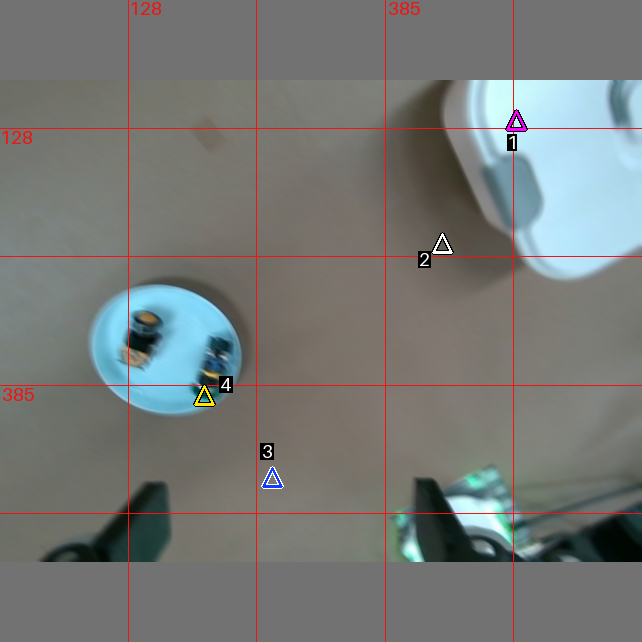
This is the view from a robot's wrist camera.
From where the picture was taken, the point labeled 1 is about 13.3 in away.
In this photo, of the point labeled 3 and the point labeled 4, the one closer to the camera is the point labeled 4.
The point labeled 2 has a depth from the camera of 20.9 in.
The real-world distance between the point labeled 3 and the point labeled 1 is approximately 22.3 in.
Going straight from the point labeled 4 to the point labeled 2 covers 14.4 in.
